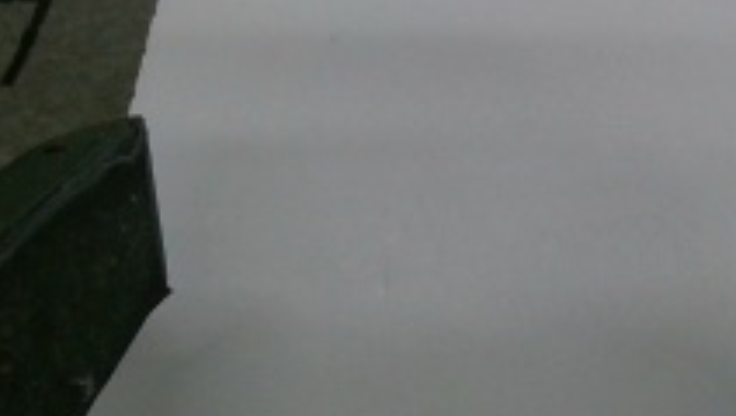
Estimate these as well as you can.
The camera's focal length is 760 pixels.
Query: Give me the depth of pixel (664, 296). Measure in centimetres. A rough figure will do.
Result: 14
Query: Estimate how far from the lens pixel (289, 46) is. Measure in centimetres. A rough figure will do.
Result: 18
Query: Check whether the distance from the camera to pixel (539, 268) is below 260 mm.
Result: yes
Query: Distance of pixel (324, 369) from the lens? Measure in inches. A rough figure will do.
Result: 6
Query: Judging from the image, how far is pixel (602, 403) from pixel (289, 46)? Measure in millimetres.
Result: 106
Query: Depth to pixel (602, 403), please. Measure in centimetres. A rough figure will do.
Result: 14
